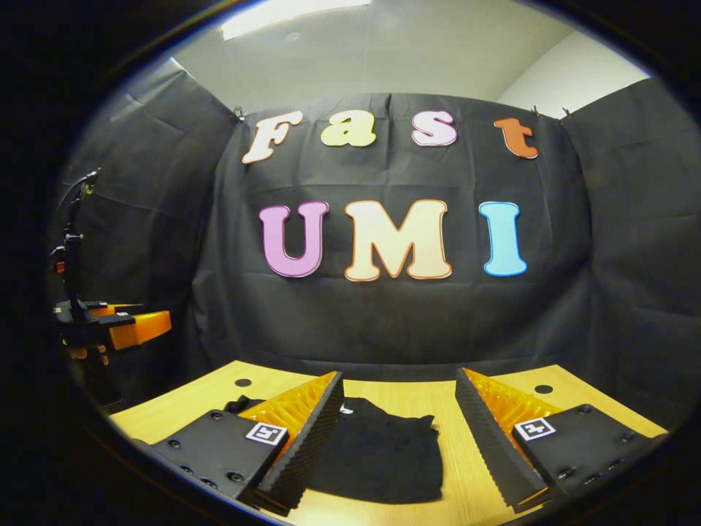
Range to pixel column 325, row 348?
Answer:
32.8 in
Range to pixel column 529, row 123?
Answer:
28.7 in
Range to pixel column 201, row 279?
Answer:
35.9 in
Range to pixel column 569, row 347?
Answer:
24.3 in
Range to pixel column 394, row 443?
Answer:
12.1 in
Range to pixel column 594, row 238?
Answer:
23.7 in
